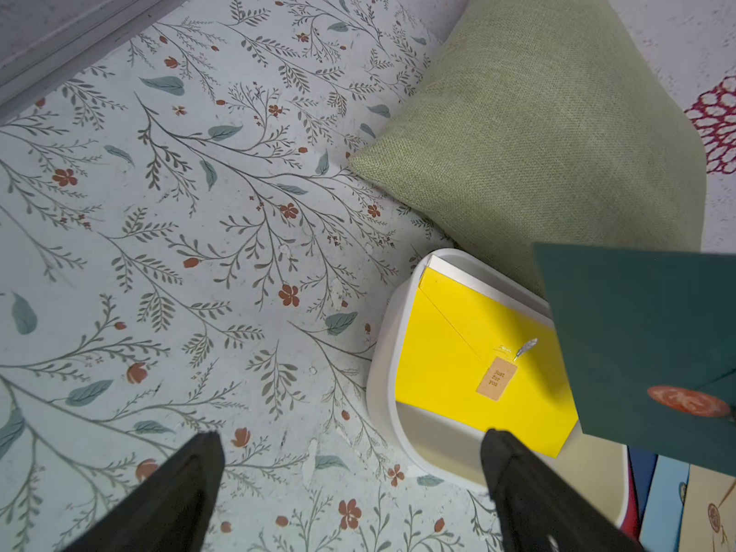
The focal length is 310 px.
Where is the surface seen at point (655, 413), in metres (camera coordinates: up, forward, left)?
(-0.081, 0.200, -0.182)

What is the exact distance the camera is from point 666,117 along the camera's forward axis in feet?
1.061

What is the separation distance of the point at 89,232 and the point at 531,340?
13.62 inches

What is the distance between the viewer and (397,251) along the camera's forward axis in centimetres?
31.7

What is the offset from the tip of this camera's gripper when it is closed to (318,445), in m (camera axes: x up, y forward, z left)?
(-0.070, 0.139, 0.036)

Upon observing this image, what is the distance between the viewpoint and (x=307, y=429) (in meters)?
0.235

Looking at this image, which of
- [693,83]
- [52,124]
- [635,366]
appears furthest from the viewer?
[693,83]

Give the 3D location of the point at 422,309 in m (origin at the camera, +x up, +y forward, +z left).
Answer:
(-0.024, 0.237, -0.040)

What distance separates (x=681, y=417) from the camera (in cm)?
19.1

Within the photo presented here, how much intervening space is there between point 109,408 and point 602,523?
0.810 ft

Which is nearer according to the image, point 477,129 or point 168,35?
point 477,129

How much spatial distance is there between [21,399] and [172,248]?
117mm

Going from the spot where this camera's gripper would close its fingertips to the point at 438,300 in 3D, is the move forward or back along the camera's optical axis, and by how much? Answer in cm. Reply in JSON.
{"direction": "forward", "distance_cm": 14.4}

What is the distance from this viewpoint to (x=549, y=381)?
27.6cm

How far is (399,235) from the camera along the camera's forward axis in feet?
1.064

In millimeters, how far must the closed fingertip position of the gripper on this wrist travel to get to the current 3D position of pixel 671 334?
157

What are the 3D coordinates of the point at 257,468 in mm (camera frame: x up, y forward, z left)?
(-125, 214, 77)

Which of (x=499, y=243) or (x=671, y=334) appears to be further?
(x=499, y=243)

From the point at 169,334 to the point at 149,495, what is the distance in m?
0.175

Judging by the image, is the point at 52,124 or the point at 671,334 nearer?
the point at 671,334

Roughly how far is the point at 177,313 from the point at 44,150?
14.6cm

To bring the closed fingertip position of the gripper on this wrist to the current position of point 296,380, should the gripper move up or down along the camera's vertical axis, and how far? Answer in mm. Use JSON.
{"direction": "down", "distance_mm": 27}

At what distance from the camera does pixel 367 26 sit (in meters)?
0.401

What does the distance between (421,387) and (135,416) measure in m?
0.199

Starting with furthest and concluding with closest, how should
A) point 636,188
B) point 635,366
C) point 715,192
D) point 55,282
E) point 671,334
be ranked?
point 715,192 → point 636,188 → point 55,282 → point 635,366 → point 671,334

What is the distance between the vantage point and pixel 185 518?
0.254 ft

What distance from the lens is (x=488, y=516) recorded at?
273 millimetres
